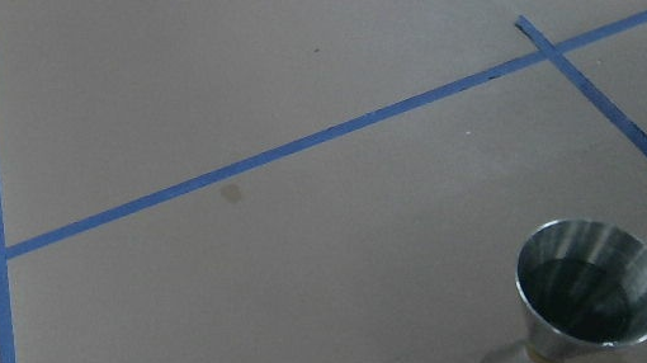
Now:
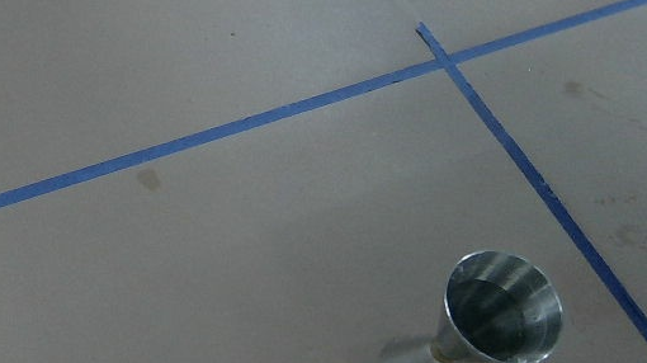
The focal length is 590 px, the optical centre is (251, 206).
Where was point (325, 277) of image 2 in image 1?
[414, 283]
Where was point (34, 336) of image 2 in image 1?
[121, 345]
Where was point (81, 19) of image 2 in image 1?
[174, 54]
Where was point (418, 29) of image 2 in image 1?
[517, 23]
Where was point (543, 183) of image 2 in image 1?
out of view
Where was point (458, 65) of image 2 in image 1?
[566, 54]
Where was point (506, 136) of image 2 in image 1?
[629, 123]
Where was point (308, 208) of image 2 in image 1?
[396, 213]
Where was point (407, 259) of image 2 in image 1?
[511, 262]
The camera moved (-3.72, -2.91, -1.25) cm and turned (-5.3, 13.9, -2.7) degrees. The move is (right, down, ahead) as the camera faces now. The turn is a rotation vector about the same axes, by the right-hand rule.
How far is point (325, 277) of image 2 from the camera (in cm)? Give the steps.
In image 1: (414, 283)
Lens distortion: small
With the camera's turn undone = (414, 283) rotated by (5.3, -13.9, 2.7) degrees = (264, 230)
Shift in x = 264 - 325 = -61 px
Pixels from centre = 264 - 251 = 13 px
Depth = (focal length * move right - pixels from centre * move ahead) / shift = (590 * (-3.72) - 13 * (-1.25)) / (-61) = (-2194.8 - (-16.25)) / (-61) = -2178.55 / (-61) = 35.7 cm
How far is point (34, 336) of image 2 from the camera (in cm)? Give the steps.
In image 1: (121, 345)
Lens distortion: small
With the camera's turn undone = (121, 345) rotated by (5.3, -13.9, 2.7) degrees = (-43, 288)
Shift in x = -43 - 34 = -77 px
Pixels from centre = -43 - 251 = -294 px
Depth = (focal length * move right - pixels from centre * move ahead) / shift = (590 * (-3.72) - (-294) * (-1.25)) / (-77) = (-2194.8 - 367.5) / (-77) = -2562.3 / (-77) = 33.3 cm
